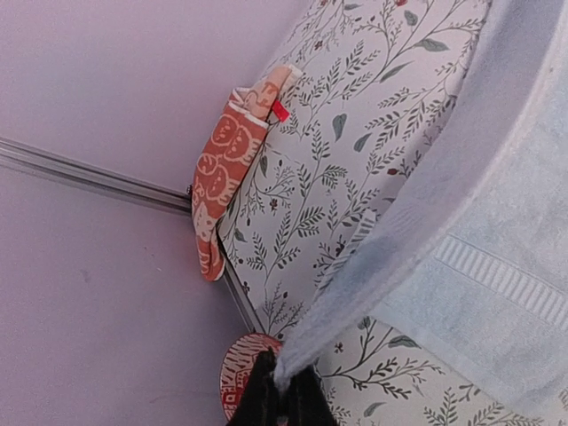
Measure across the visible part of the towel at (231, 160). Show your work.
True size: about 26.5 cm
Edge pixels: (197, 248), (265, 76)
Size in the image = sqrt((265 - 197)^2 + (248 - 76)^2) = 185 px
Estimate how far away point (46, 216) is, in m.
0.323
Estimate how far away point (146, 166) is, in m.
0.482
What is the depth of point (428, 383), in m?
0.181
